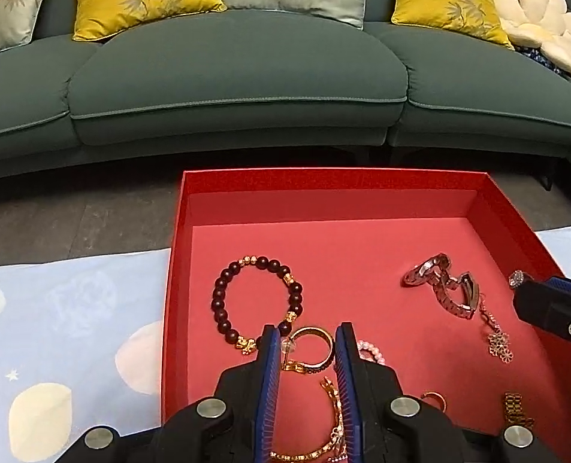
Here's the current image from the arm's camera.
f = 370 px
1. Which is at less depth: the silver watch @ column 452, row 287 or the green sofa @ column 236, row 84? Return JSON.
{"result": "silver watch"}
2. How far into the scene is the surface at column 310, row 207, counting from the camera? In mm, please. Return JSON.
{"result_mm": 276}
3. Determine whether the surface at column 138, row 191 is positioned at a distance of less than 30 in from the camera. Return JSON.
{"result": false}
